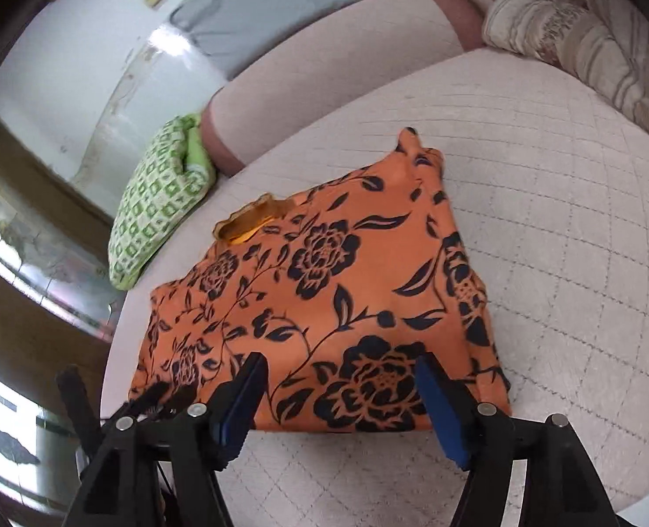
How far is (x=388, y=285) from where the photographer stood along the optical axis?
0.180 meters

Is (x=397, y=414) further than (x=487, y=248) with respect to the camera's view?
No

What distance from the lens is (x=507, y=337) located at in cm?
12.1

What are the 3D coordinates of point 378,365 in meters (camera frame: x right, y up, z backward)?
(0.032, -0.061, -0.152)

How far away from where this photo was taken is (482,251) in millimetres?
161

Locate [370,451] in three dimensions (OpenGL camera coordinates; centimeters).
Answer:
(2.7, -11.5, -13.6)

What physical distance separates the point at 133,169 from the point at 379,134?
3.905 ft

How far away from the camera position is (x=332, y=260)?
22.5 centimetres

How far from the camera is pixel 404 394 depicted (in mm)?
133

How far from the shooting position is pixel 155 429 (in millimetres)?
64

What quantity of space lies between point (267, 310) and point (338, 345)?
8.6 cm

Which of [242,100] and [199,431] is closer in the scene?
[199,431]

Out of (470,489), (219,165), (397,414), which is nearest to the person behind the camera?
(470,489)

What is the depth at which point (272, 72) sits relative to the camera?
0.516 metres

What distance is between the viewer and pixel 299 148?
0.487m

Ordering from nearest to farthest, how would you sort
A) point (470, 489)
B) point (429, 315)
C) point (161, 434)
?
point (470, 489), point (161, 434), point (429, 315)

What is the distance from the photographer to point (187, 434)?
6.0cm

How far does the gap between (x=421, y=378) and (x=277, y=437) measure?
0.471ft

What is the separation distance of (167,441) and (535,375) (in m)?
0.163

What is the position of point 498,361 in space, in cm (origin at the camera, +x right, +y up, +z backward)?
(9.1, -5.0, -11.3)

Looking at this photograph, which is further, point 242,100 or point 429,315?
point 242,100

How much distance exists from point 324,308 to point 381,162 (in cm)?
15.6

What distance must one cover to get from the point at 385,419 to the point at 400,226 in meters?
0.136
